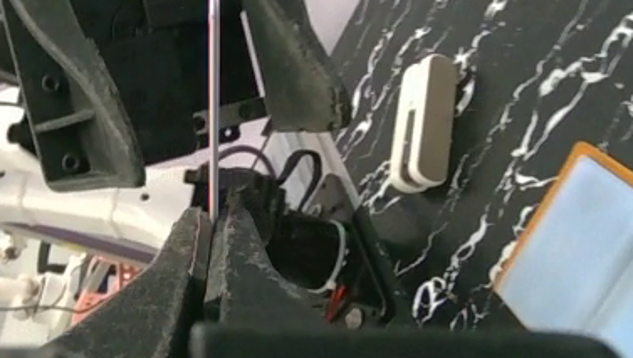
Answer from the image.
Between the spot at pixel column 350, row 318 and the spot at pixel column 39, row 125, the one more in the foreground is the spot at pixel column 39, row 125.
The range from the camera to the spot at pixel column 46, row 47 is 23.1 cm.
The z-distance from the camera to the spot at pixel column 225, row 263 is 10.7 cm.
The camera sees the spot at pixel column 492, row 236 at a depth of 47.9 cm.
